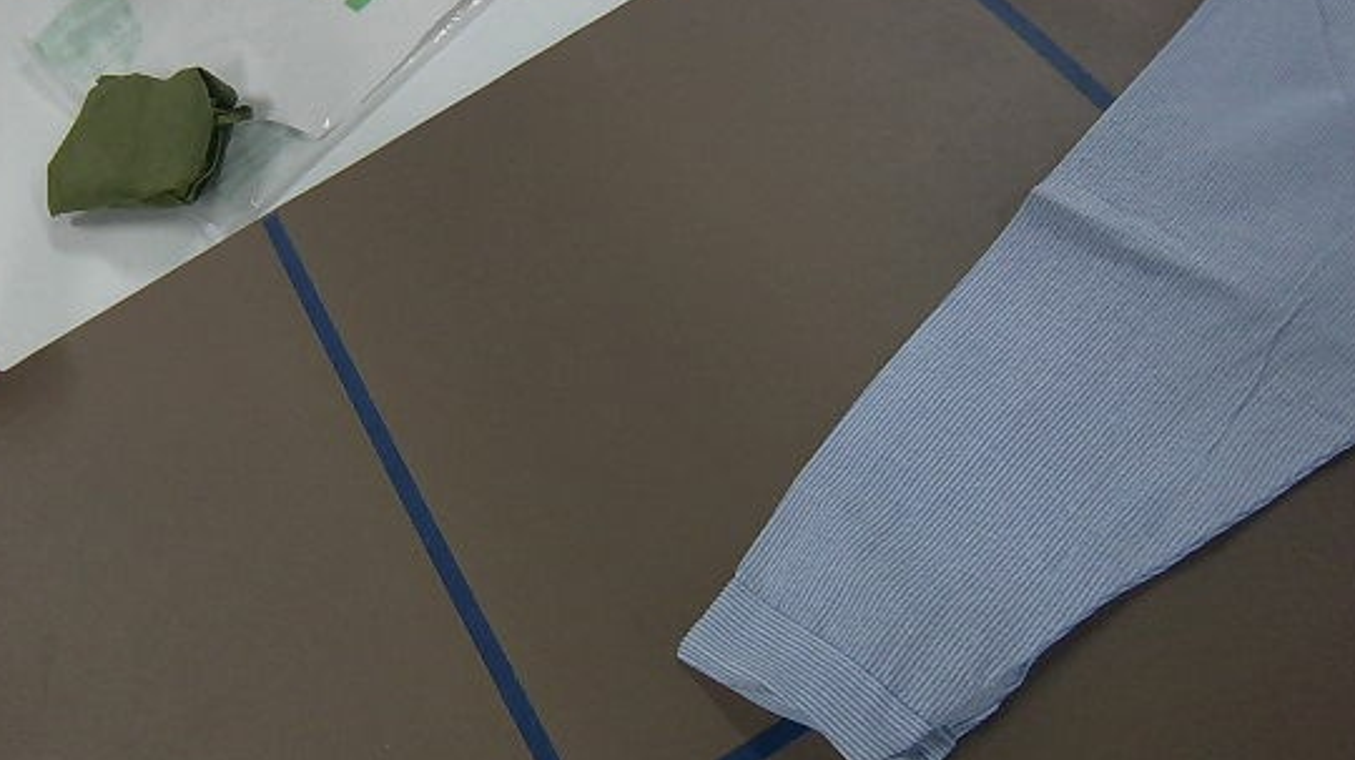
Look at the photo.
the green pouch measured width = 124 mm
